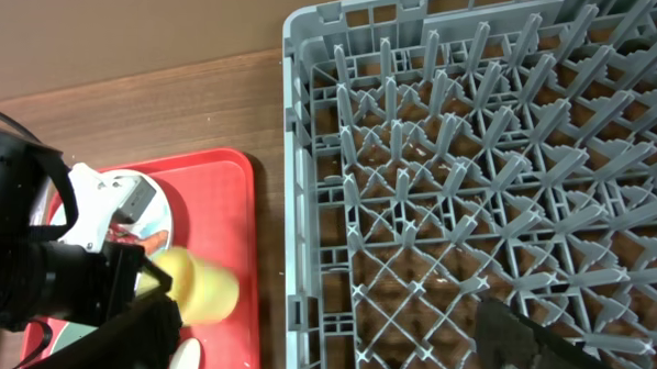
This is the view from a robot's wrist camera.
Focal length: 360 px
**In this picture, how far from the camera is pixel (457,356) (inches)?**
14.0 inches.

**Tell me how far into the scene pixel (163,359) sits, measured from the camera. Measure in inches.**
3.4 inches.

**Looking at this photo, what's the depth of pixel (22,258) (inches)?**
9.1 inches.

